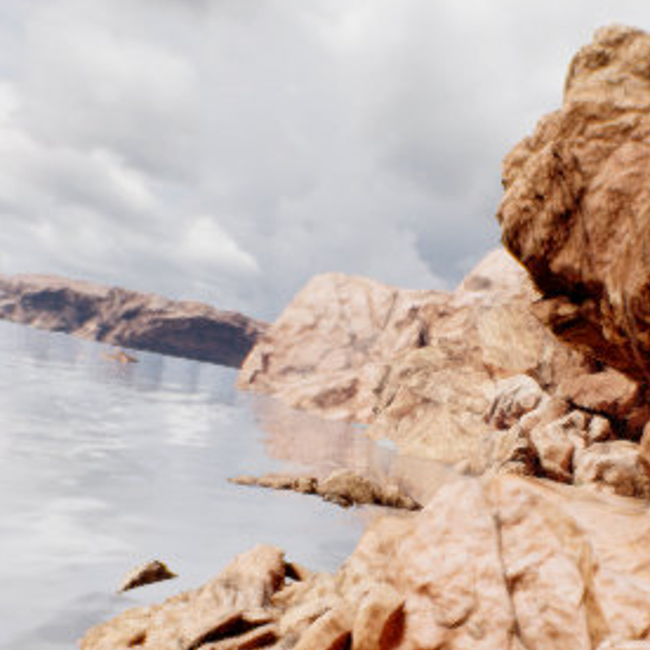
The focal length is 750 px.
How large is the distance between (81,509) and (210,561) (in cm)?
1132

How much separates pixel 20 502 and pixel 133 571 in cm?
1379

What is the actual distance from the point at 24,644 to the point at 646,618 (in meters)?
24.1

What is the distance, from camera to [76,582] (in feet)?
121

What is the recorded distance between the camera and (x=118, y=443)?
74.3m

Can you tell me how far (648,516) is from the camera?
63.4ft

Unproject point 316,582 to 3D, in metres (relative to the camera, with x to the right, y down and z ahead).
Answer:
(-0.25, 8.55, 24.02)

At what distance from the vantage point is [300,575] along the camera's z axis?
2744cm

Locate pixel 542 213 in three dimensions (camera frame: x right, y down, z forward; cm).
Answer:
(1492, -728, 5148)

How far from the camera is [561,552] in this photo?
19.2m

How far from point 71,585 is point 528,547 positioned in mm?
25073

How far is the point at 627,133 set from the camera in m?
47.7

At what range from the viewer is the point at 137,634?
2593 centimetres

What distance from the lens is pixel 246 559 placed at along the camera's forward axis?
86.5 ft

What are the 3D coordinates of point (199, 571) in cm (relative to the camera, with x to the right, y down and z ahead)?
(-684, 1372, 4112)

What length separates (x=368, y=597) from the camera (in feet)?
70.9
